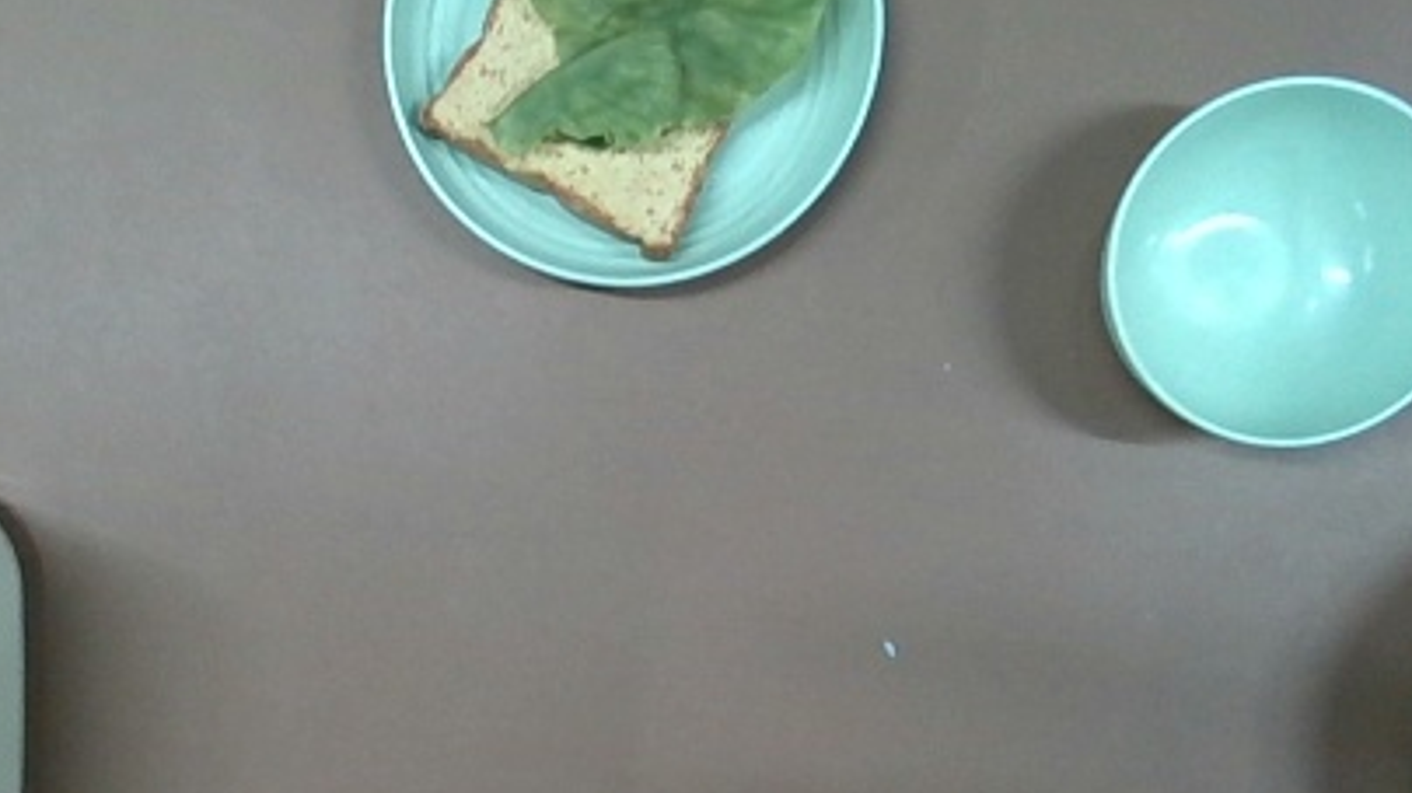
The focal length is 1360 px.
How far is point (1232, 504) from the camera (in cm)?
55.8
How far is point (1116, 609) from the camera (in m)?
0.57
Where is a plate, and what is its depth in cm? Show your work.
Position in the image: (788, 148)
Endpoints: (386, 31), (882, 31)
Apparent size = 882 − 386 = 496 px
True size ≈ 19.8 cm
Distance = focal length × true size ÷ apparent size = 1360 × 19.8 ÷ 496 = 54.3 cm
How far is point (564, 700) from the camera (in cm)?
59.0
